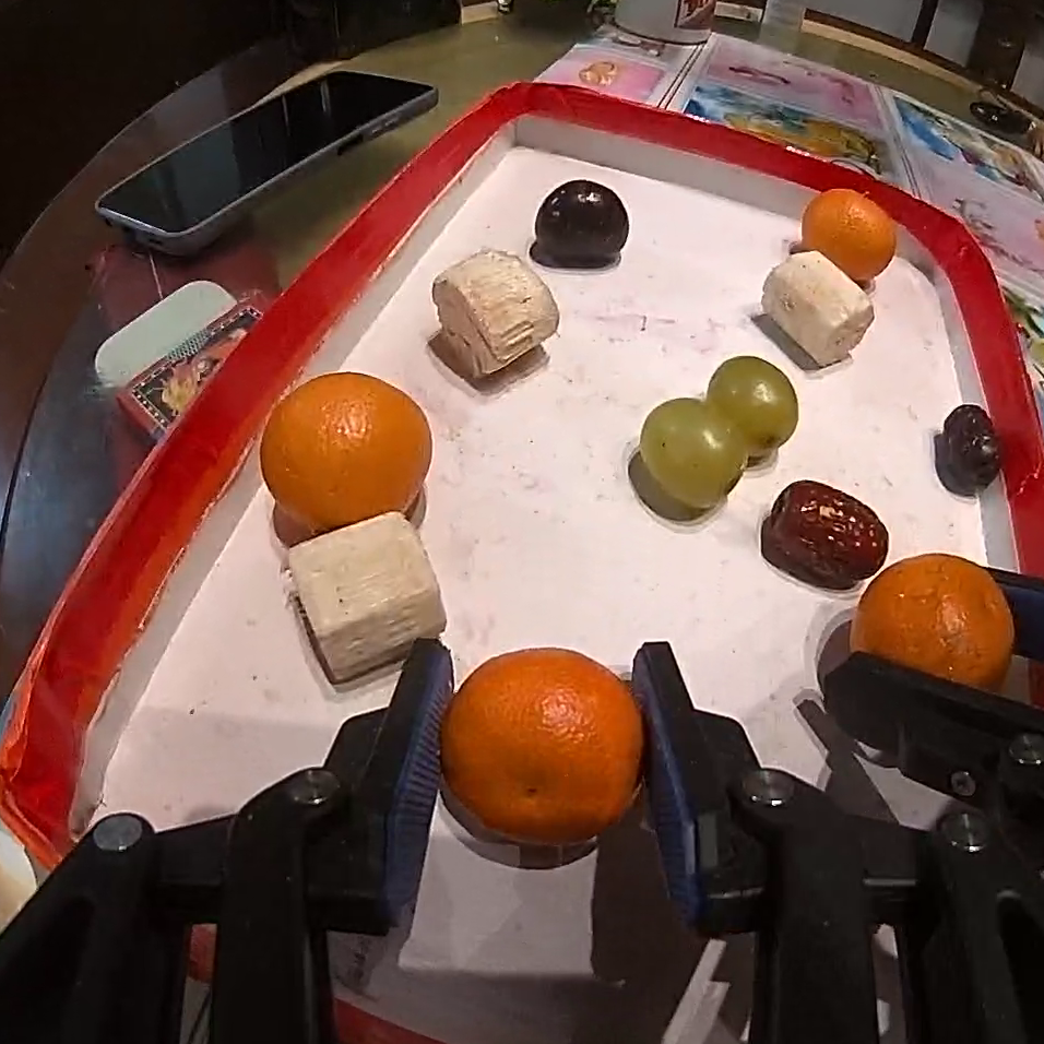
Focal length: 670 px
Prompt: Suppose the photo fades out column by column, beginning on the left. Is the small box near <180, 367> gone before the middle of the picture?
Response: Yes

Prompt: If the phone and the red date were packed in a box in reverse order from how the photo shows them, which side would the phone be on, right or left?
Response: Right

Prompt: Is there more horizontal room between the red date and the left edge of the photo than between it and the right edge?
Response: Yes

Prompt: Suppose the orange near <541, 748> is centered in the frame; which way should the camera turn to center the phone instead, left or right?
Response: Left

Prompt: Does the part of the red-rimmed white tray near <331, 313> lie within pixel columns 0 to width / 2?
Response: Yes

